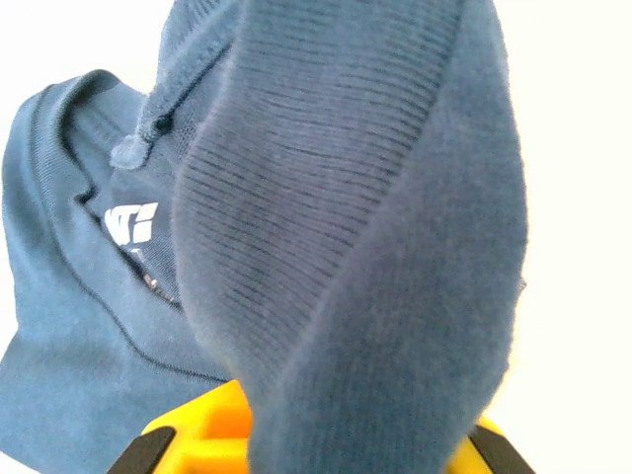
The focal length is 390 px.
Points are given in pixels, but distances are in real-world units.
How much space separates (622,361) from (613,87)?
0.091 m

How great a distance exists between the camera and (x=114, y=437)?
0.165 m

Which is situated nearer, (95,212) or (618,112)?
(618,112)

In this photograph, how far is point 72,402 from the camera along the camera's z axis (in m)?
0.170

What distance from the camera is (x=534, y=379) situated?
136 mm

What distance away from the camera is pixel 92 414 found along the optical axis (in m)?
0.167

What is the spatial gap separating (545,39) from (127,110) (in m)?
0.162

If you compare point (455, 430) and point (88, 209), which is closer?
point (455, 430)

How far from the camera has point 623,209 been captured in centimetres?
12.6

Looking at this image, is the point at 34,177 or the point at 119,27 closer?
the point at 34,177

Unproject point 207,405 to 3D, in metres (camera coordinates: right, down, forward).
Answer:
(-0.019, 0.030, 0.070)

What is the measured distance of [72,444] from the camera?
0.171 meters

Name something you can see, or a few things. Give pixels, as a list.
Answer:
- collar (326, 148)

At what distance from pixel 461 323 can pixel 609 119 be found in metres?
0.113

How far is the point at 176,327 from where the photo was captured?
0.149 meters

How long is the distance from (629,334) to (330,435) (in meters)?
0.122

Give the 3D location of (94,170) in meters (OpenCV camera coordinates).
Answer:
(-0.091, -0.029, 0.162)

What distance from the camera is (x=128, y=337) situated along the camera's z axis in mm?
160
